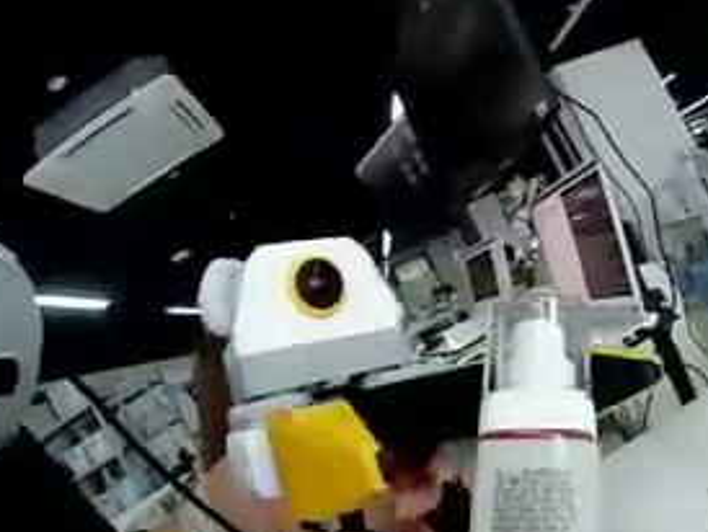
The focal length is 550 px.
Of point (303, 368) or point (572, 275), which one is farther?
point (572, 275)

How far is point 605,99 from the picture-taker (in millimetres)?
4064

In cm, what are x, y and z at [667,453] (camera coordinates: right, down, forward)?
(36.0, 21.9, 53.1)

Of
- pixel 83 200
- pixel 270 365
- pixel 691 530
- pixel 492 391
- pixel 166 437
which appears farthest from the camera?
pixel 166 437

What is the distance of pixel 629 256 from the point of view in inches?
26.16

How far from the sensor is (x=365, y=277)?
0.238 meters

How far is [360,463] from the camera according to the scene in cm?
12.6

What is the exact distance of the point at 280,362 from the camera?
8.49 inches

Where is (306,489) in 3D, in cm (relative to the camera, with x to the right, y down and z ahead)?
(-1.4, 5.4, 12.7)

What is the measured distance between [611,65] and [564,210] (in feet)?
13.476

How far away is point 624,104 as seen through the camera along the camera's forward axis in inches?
158.47

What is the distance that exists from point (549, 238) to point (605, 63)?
404.1 centimetres

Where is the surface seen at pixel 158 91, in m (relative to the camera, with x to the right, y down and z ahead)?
(-1.010, -0.854, 2.490)

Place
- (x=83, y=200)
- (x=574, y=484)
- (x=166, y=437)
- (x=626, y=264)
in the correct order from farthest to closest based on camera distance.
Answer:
1. (x=166, y=437)
2. (x=83, y=200)
3. (x=626, y=264)
4. (x=574, y=484)

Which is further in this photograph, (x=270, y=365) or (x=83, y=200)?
(x=83, y=200)

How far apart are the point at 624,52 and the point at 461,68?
14.159ft

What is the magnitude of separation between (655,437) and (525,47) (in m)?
0.511

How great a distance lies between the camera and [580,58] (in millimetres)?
4494

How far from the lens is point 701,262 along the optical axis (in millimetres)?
3301

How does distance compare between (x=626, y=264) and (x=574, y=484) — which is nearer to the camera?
(x=574, y=484)

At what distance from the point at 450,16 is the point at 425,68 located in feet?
0.731

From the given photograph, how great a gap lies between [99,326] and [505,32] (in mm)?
5304

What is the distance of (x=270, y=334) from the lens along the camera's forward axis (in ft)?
0.711
